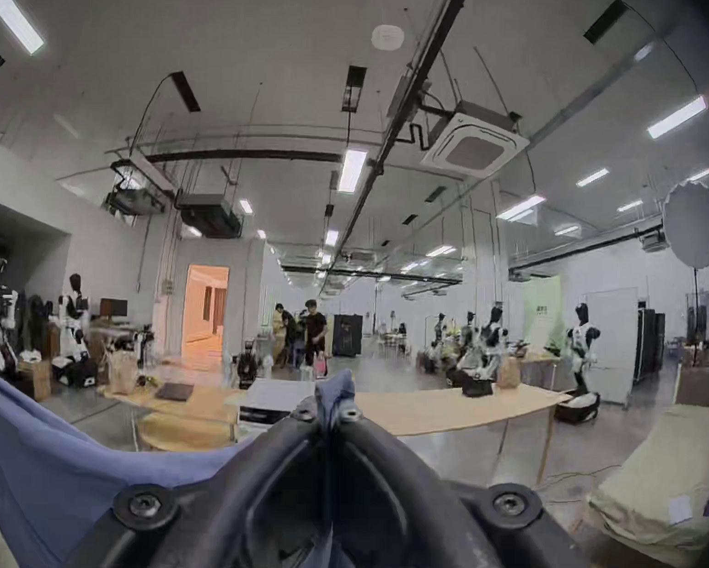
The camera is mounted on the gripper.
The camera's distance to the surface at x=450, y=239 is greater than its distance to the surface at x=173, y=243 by 2.2 meters.
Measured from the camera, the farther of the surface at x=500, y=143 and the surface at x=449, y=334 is the surface at x=449, y=334.
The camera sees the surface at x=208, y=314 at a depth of 6.0 meters.
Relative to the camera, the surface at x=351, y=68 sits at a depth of 3.3 meters.
